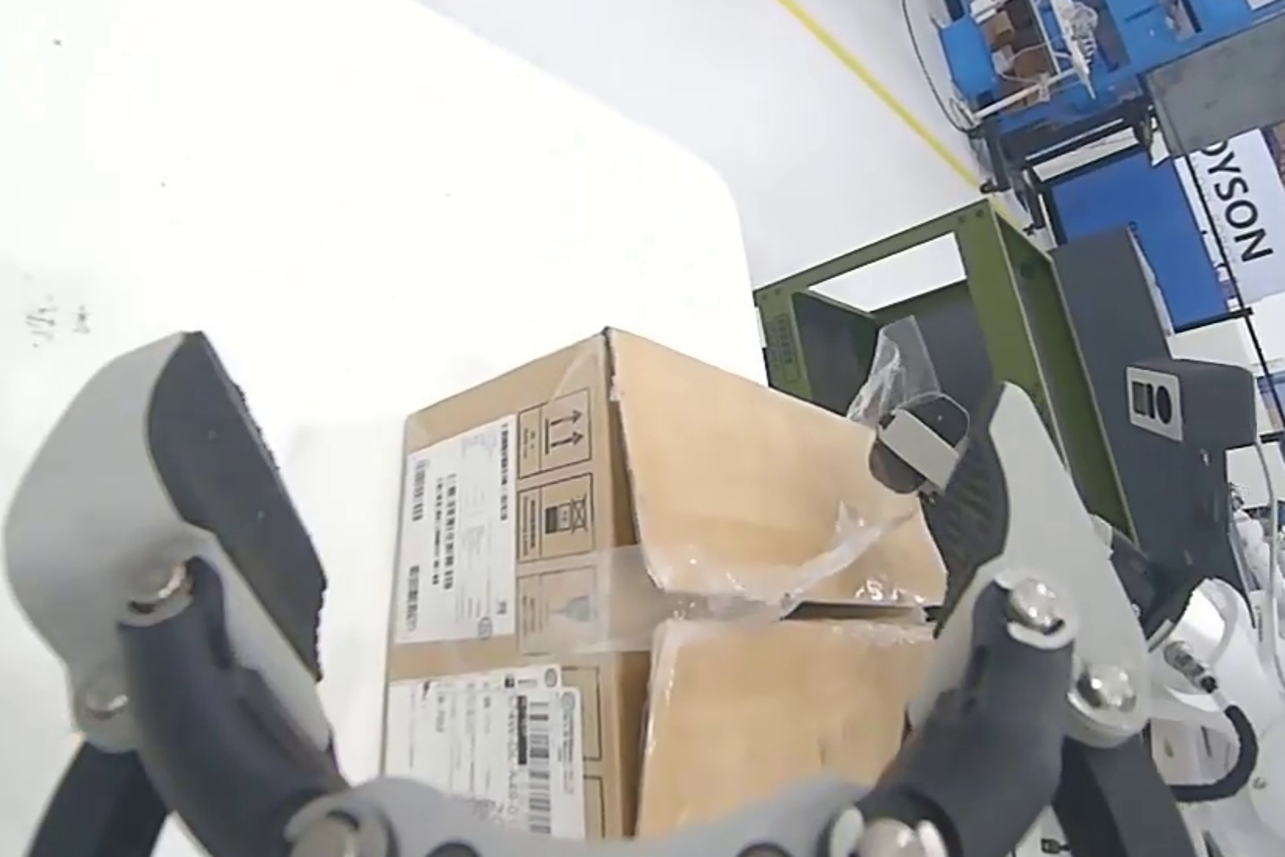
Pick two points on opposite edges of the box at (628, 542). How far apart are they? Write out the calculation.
Real size ≈ 28.2 cm
Endpoints: (386, 724), (811, 406)
Size in pixels = √((811 − 386)² + (724 − 406)²) = 531 px
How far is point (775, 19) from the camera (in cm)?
287.3
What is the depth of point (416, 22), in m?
0.526
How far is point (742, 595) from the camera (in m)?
0.326
